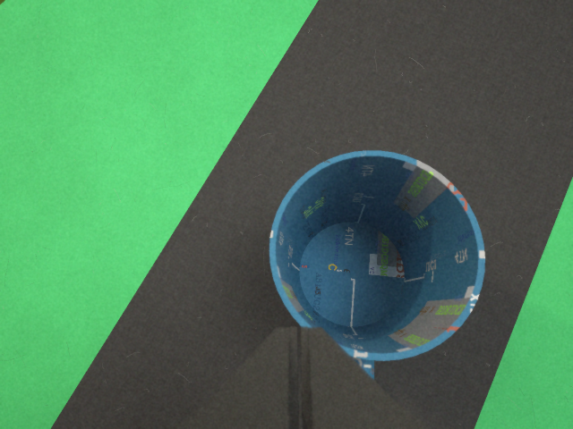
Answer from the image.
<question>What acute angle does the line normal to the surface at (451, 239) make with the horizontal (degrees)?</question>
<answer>2</answer>
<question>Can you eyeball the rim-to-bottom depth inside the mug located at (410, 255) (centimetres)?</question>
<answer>9</answer>
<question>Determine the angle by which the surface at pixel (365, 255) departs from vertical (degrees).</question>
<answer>90</answer>
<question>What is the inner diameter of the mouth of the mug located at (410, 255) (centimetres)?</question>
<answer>8</answer>
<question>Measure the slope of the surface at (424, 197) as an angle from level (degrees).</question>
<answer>88</answer>
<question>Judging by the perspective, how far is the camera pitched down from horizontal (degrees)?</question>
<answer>74</answer>
